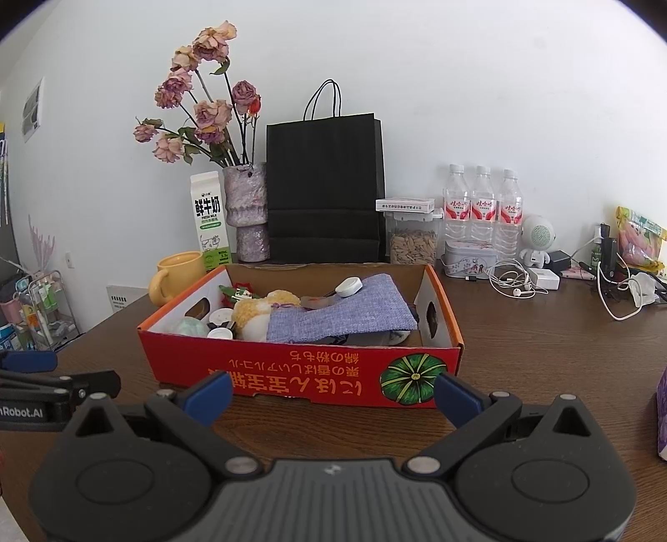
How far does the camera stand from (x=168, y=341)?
0.926 feet

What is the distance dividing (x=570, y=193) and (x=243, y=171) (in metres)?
0.778

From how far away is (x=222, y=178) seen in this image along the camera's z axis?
772 millimetres

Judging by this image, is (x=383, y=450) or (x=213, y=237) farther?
(x=213, y=237)

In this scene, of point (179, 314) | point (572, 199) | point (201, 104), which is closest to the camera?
point (179, 314)

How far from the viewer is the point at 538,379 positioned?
0.954ft

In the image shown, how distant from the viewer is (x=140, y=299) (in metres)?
0.564

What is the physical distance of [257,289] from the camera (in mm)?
496

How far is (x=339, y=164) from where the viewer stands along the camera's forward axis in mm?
593

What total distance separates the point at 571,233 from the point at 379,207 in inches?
19.77

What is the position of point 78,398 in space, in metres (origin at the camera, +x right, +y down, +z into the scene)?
(-0.146, 0.056, 0.126)

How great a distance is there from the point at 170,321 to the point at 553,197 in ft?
2.631

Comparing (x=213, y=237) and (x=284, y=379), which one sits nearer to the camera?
(x=284, y=379)

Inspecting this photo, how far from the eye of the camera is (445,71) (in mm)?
529

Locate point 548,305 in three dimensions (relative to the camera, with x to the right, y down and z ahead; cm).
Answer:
(37.6, 0.8, 45.1)

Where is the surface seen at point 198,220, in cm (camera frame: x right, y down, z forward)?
(-31.7, -18.8, 65.6)

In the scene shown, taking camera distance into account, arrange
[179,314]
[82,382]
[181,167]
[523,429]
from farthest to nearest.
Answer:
[181,167]
[179,314]
[82,382]
[523,429]

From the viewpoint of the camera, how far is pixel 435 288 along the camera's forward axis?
36.9 cm

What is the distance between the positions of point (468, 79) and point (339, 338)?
656 mm

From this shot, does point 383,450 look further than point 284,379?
No

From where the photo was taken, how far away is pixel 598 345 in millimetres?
327

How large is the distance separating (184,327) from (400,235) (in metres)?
0.454

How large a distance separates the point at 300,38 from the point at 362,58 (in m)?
0.176
